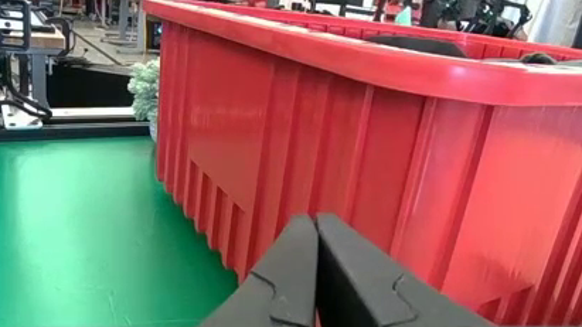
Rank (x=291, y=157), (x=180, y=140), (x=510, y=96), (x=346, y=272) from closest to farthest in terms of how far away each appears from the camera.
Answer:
(x=346, y=272) < (x=510, y=96) < (x=291, y=157) < (x=180, y=140)

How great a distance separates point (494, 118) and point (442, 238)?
6.2 cm

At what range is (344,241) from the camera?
8.8cm

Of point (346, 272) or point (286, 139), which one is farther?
point (286, 139)

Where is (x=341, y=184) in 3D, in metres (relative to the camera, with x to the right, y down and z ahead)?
(0.026, 0.011, 0.242)

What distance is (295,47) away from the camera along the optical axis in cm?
24.6

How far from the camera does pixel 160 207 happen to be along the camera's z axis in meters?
0.510

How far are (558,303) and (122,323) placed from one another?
305 millimetres

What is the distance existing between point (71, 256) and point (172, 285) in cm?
9.8

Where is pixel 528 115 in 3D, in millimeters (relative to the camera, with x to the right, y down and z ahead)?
(113, -23, 224)

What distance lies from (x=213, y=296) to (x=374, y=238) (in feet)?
0.630

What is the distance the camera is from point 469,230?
23.2cm

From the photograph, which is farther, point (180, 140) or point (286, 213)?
point (180, 140)

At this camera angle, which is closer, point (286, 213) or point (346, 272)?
point (346, 272)

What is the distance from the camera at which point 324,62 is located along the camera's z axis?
227 mm

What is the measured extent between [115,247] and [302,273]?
0.387 metres

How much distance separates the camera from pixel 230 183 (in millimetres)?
351

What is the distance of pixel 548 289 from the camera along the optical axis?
0.305m

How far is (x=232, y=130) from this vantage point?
1.112 ft

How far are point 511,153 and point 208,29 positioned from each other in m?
0.216

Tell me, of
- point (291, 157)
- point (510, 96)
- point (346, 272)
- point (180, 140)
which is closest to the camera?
point (346, 272)

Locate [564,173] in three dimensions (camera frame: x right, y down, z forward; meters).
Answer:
(0.152, 0.006, 0.264)

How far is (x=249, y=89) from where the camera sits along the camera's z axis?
313 mm
